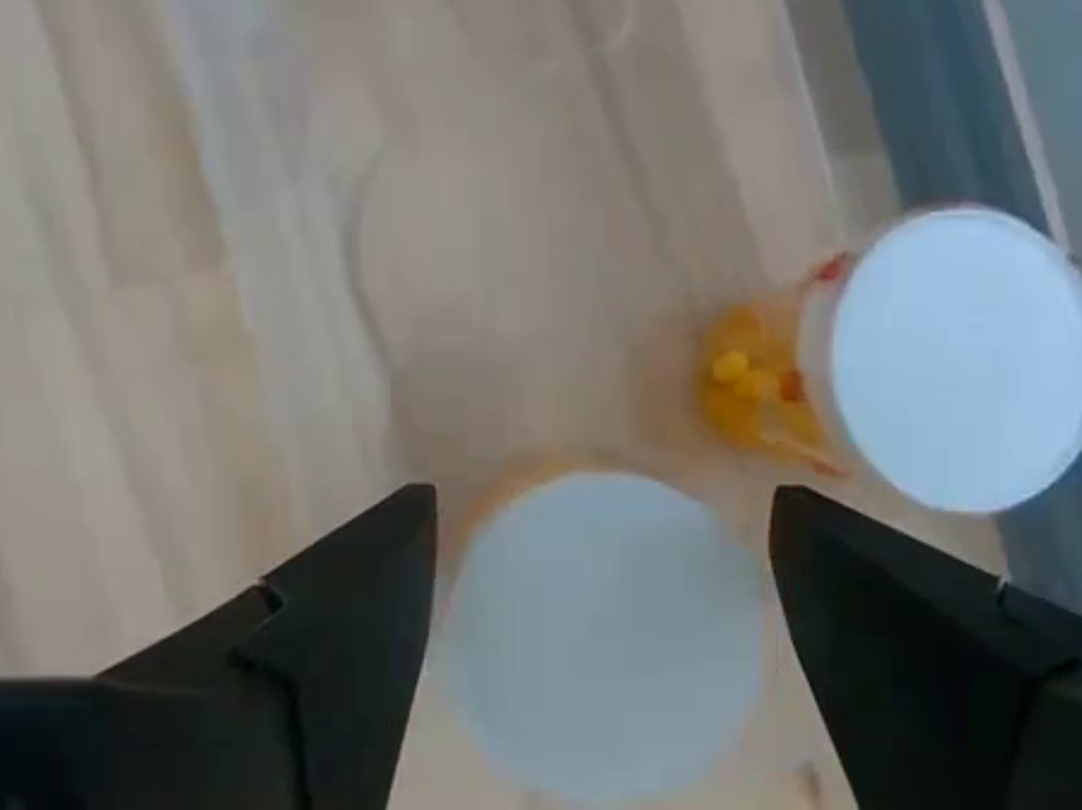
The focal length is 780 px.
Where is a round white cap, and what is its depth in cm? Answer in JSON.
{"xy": [601, 644], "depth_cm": 10.4}
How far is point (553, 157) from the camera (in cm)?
17.9
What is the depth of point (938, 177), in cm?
18.4
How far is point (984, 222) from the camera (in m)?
0.113
